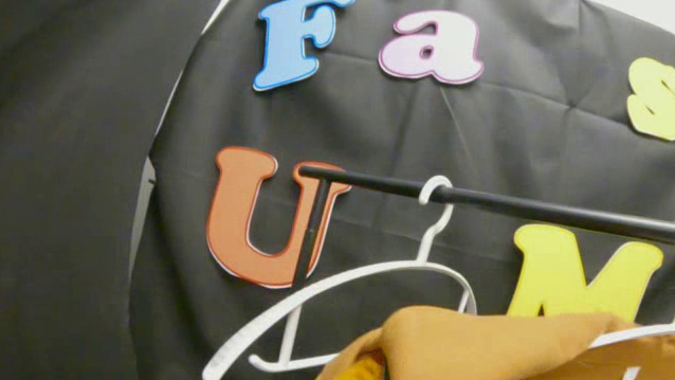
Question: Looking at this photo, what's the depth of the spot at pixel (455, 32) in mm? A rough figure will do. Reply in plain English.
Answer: Approximately 611 mm.

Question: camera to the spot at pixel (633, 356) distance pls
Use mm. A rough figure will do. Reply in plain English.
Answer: I'd say 119 mm.

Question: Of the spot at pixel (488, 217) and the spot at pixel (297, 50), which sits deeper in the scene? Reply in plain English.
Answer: The spot at pixel (297, 50) is further.

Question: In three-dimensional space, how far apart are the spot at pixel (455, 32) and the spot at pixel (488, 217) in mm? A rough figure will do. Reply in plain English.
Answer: About 443 mm.

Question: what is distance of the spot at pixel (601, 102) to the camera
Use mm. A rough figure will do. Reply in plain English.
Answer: I'd estimate 518 mm.

